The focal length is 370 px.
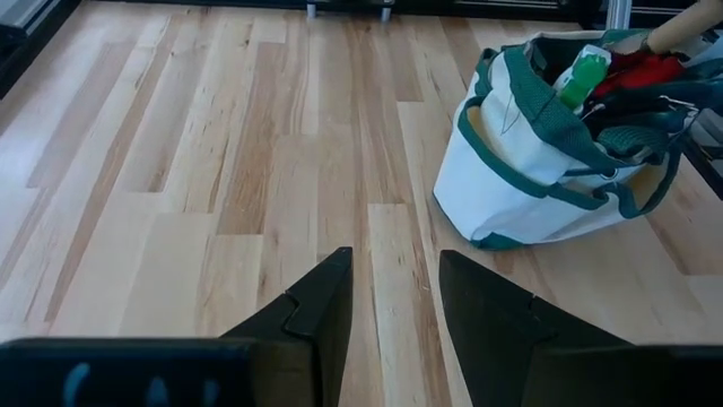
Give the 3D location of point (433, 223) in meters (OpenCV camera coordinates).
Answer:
(0.061, 0.015, 0.324)

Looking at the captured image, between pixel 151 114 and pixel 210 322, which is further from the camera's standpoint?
pixel 151 114

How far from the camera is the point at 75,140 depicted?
1.139ft

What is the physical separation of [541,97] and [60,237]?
14.15 inches

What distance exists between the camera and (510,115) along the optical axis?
220 millimetres

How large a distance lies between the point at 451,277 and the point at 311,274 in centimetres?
3.5

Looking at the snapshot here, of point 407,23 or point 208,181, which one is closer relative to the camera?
point 208,181

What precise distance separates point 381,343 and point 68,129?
361mm

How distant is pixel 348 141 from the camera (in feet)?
1.234

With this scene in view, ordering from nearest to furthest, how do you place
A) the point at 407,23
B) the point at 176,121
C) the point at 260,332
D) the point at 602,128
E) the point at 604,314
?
the point at 260,332 < the point at 602,128 < the point at 604,314 < the point at 176,121 < the point at 407,23

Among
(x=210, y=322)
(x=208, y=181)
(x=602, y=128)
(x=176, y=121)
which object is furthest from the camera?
(x=176, y=121)

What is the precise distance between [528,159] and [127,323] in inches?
11.31

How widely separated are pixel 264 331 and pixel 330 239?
244 millimetres

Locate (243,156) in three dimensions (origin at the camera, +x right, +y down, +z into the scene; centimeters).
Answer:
(-11.6, -4.8, 35.3)

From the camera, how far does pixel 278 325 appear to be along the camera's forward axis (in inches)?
2.52

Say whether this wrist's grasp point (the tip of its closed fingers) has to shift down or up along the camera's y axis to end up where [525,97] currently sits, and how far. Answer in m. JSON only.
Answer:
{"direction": "up", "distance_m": 0.081}

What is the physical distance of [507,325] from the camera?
0.064 metres

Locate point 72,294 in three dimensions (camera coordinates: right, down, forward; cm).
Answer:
(-21.0, 6.3, 26.1)

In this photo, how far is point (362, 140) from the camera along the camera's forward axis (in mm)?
379

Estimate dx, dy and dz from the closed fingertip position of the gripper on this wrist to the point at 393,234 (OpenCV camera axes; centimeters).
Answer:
(1.5, 0.5, 20.4)

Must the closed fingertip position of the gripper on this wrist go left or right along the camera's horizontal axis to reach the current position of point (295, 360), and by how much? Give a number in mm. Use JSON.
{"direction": "left", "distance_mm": 20}

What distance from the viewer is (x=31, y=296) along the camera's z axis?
0.258 m

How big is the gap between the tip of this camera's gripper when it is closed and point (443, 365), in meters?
0.176

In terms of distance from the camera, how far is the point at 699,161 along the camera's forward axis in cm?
40.2

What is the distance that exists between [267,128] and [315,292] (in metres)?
0.329

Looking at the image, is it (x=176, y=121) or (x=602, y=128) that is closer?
(x=602, y=128)

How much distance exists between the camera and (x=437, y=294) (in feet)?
0.932
